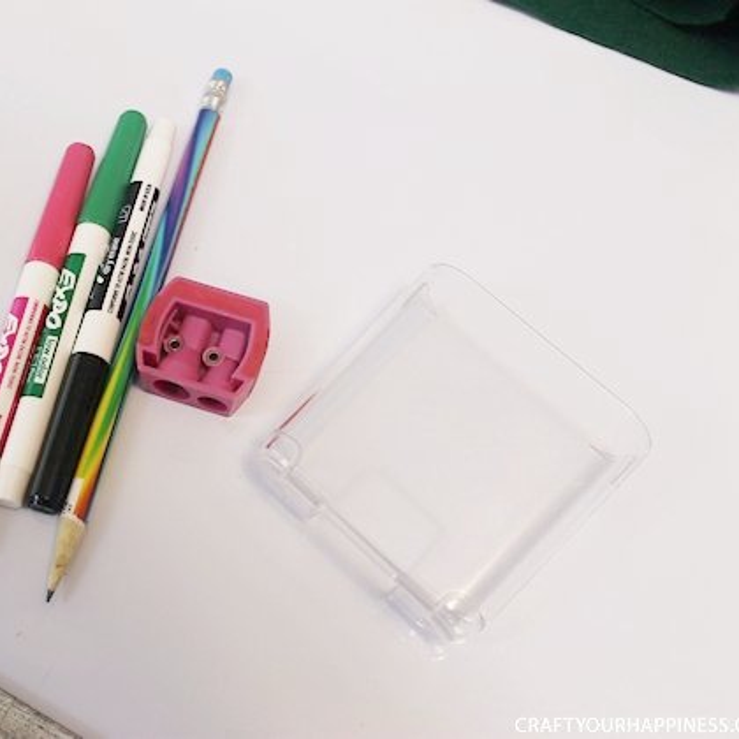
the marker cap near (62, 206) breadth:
1 centimeter
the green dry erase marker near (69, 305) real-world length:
13 centimeters
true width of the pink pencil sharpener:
4 centimeters
